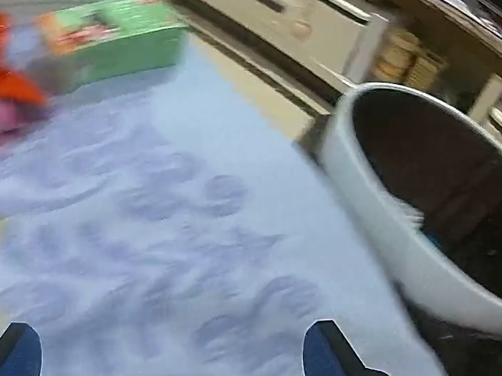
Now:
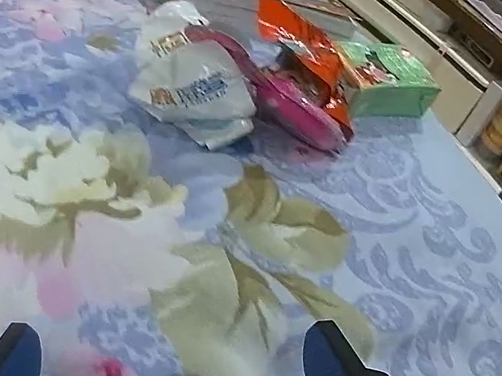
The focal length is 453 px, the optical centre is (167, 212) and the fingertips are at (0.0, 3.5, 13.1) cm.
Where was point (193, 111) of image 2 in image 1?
out of view
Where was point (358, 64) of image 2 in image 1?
[71, 29]
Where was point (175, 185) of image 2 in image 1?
out of view
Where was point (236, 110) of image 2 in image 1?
out of view
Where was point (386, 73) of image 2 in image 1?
[107, 29]
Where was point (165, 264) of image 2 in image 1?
out of view
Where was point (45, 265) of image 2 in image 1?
out of view
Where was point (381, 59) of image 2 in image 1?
[106, 15]
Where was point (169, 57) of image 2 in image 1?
out of view
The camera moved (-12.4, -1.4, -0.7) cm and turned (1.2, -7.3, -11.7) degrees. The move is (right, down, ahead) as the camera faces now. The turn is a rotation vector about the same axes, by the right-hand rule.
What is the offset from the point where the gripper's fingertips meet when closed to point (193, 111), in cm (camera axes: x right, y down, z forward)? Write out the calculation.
In image 1: out of view, so can't triangulate
Depth: about 19.2 cm
Right of the camera = (x - centre x) * depth / focal length = (193 - 167) * 19.2 / 453 = 1.1 cm
Down from the camera = (y - centre y) * depth / focal length = (111 - 212) * 19.2 / 453 = -4.3 cm
Offset = (right, down, depth) - fingertips = (1.1, -4.3, 19.2) - (0.0, 3.5, 13.1) = (1.1, -7.8, 6.1) cm
Between the fingers? no
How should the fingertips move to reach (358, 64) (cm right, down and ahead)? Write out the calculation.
In image 1: (71, 29)
Lens distortion: too large to triangulate
Depth: about 25.9 cm
Right of the camera: about 12.1 cm
Down from the camera: about -9.4 cm
Offset = (right, down, depth) - fingertips = (12.1, -9.4, 25.9) - (0.0, 3.5, 13.1) = (12.1, -12.9, 12.8) cm
Between the fingers? no
